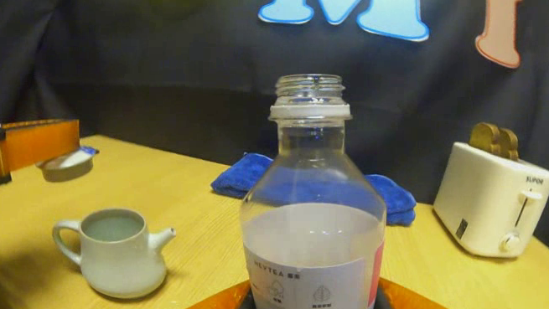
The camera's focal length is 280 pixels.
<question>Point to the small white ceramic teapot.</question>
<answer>[113, 253]</answer>
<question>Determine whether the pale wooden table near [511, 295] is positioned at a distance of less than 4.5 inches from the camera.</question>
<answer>no</answer>
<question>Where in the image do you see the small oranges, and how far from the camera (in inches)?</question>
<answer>not found</answer>
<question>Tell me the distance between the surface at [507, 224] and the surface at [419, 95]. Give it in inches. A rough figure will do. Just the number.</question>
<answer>12</answer>
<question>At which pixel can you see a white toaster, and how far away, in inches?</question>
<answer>[490, 198], 10 inches</answer>
